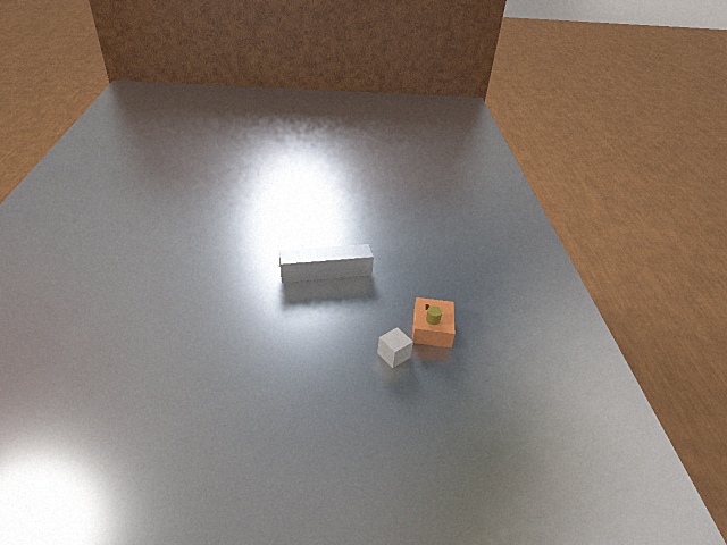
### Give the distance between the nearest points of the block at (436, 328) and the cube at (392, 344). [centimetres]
2.2

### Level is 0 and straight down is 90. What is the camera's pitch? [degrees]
40

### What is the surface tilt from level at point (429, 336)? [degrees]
89

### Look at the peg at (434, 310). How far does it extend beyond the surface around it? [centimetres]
1.9

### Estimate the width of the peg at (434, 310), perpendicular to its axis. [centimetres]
2.2

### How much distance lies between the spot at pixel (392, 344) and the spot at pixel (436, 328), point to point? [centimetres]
7.7

